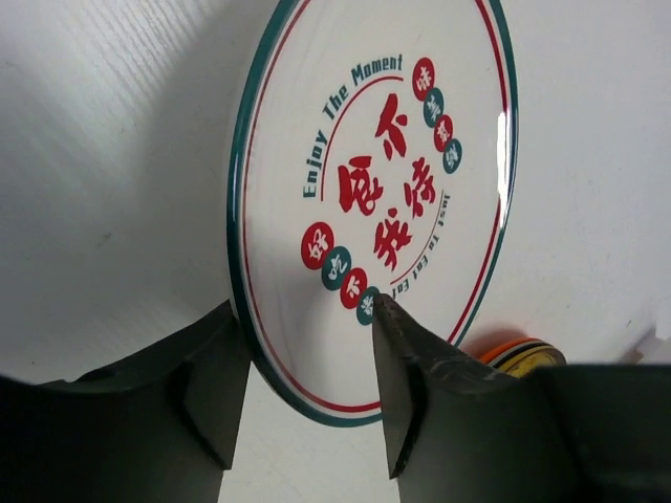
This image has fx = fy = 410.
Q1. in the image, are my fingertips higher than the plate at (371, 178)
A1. no

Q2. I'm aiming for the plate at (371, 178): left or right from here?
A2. right

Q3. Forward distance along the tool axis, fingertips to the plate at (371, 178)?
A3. roughly 0.051m

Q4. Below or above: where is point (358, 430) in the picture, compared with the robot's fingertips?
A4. below

